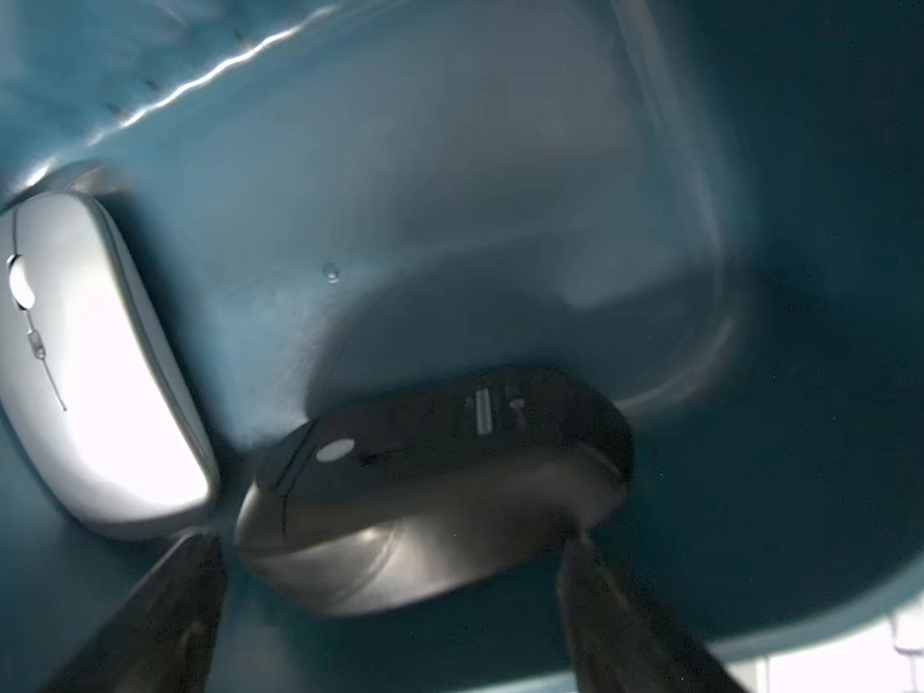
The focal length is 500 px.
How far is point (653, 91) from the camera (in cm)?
13.1
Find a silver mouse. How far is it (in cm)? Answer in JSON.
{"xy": [97, 401], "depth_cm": 14.8}
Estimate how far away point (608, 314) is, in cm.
14.4
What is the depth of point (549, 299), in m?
0.146
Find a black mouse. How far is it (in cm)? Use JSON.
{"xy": [361, 551], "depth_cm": 10.9}
